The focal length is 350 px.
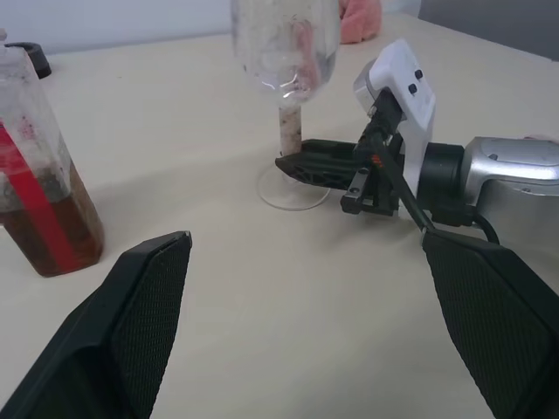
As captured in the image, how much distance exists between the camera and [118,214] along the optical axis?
10.77 inches

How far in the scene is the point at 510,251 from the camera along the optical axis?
7.4 centimetres

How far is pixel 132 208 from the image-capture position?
0.28 metres

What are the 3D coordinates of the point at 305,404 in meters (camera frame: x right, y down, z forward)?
(0.012, 0.094, 0.165)

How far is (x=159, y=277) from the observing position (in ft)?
0.25

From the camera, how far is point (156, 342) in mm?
74

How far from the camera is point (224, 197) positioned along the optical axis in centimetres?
29.1

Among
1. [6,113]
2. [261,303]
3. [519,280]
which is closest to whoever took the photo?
[519,280]

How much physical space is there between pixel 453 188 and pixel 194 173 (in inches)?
8.43

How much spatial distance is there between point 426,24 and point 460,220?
2.333 ft

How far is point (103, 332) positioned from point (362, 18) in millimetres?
670

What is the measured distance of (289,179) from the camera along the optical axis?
30.9 cm

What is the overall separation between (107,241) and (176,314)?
19.2cm

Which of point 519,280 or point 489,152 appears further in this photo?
point 489,152

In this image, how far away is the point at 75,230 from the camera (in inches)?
8.35

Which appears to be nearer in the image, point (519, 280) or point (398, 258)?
point (519, 280)

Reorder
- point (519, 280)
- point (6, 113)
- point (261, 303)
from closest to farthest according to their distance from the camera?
point (519, 280) < point (6, 113) < point (261, 303)

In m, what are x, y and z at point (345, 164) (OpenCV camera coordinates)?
(0.047, -0.034, 0.253)

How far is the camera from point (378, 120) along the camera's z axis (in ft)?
0.59

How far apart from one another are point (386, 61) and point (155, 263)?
16.5cm

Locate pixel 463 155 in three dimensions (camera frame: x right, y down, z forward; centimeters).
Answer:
(11.5, -3.5, 21.6)

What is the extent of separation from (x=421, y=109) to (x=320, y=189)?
0.388 ft

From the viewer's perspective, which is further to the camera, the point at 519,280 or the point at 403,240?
the point at 403,240
